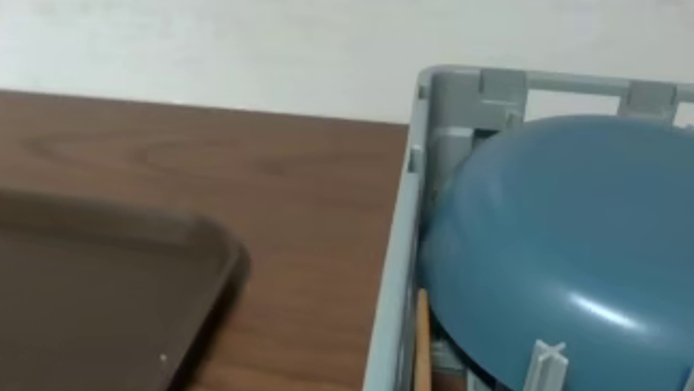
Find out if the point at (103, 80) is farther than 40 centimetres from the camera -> yes
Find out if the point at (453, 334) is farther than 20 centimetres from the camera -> yes
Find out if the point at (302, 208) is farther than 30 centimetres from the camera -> yes
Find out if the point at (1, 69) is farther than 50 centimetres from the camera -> yes
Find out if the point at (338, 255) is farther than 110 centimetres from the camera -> no
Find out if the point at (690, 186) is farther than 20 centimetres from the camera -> yes
